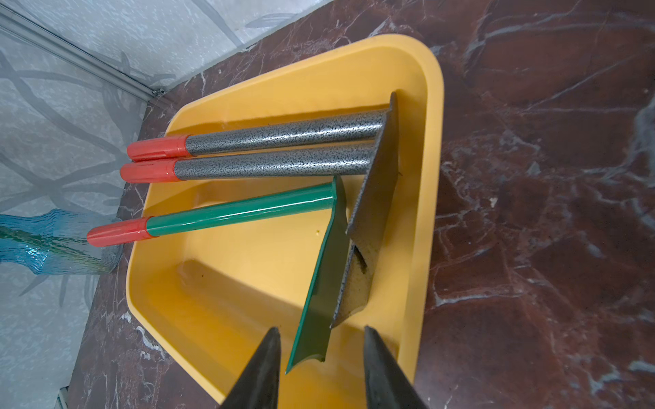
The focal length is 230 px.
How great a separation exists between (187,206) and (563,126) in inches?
16.05

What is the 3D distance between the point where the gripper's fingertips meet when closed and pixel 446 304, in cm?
11.3

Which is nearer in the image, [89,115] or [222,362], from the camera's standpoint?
[222,362]

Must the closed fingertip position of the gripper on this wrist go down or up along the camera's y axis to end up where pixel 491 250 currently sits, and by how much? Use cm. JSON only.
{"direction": "up", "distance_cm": 2.3}

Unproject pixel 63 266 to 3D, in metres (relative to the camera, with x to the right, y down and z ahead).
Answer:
(-0.504, 0.110, 0.452)

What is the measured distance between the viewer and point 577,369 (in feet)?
0.41

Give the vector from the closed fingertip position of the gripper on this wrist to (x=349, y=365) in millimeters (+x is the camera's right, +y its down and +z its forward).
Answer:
(23, 70, 90)

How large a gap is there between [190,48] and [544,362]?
652 millimetres

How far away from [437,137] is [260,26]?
16.09 inches

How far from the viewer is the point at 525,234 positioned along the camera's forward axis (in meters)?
0.15

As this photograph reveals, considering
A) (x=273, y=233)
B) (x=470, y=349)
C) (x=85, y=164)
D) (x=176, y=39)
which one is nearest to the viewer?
(x=470, y=349)

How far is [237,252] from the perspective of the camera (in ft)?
0.95

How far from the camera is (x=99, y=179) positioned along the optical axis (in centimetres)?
58.9

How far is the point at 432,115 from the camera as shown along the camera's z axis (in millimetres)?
121

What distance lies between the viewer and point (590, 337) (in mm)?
124

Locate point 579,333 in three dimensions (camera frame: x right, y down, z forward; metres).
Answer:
(0.143, 0.066, 0.127)

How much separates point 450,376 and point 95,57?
0.86 m

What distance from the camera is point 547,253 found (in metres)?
0.14

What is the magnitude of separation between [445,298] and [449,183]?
0.258ft

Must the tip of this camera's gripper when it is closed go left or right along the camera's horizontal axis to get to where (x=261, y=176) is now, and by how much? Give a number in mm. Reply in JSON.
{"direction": "left", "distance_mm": 56}

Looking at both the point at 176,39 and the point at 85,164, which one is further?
the point at 85,164

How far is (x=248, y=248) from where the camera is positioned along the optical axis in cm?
28.0

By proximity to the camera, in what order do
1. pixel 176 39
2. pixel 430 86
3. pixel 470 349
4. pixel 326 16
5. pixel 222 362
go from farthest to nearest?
1. pixel 176 39
2. pixel 326 16
3. pixel 222 362
4. pixel 470 349
5. pixel 430 86

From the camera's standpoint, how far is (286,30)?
1.102 ft

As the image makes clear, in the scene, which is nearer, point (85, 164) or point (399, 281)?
point (399, 281)

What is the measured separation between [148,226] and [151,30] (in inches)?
16.27

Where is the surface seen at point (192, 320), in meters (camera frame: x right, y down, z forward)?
(-0.141, 0.119, 0.256)
